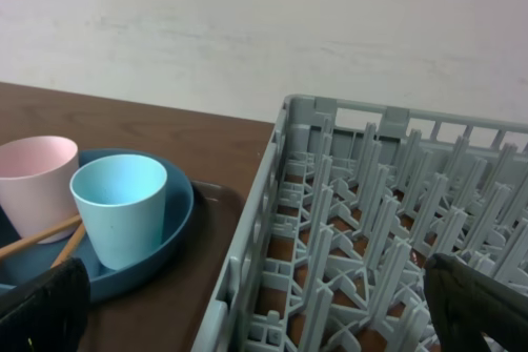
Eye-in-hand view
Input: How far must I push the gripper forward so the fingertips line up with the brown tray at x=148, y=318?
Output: Around 12.1 cm forward.
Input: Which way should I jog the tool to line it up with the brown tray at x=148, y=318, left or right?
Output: Looks like left.
